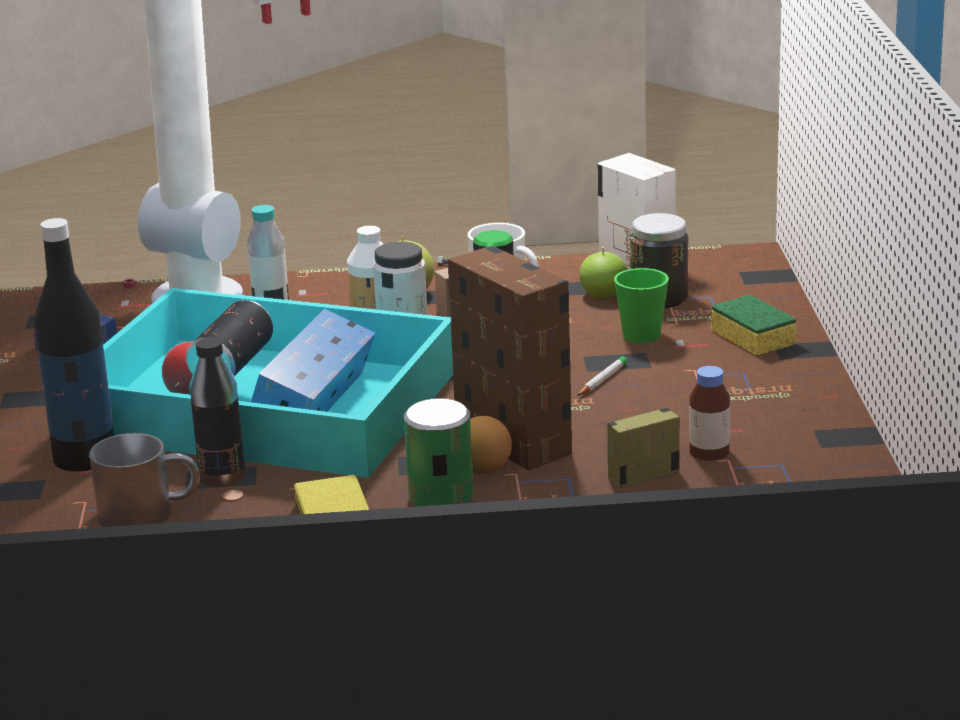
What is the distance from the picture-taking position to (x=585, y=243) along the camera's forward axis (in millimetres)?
5069

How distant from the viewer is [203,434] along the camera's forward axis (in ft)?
7.865

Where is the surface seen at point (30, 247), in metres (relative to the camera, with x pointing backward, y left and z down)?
(-5.185, 1.119, -0.280)

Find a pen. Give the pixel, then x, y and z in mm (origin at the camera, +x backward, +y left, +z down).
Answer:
(603, 375), at (-2634, -156, 20)

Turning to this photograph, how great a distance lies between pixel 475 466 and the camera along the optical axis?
2.400 m

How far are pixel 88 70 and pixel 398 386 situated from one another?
3.572m

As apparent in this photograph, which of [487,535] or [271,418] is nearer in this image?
[487,535]

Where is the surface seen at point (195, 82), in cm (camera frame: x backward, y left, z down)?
(-272.4, 37.2, -36.3)

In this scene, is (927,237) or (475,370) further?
(475,370)

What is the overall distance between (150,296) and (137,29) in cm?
311.2

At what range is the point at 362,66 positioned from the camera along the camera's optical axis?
6477mm

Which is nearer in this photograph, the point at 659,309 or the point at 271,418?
the point at 271,418

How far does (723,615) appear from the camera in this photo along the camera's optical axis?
6.634ft

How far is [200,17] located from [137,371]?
18.42 inches

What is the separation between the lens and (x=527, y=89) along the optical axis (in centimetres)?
489.6

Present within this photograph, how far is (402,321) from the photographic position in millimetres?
2669

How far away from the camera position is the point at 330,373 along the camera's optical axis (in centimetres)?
253.8

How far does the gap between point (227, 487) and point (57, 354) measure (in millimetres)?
249

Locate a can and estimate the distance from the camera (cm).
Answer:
(237, 335), 255.0 cm
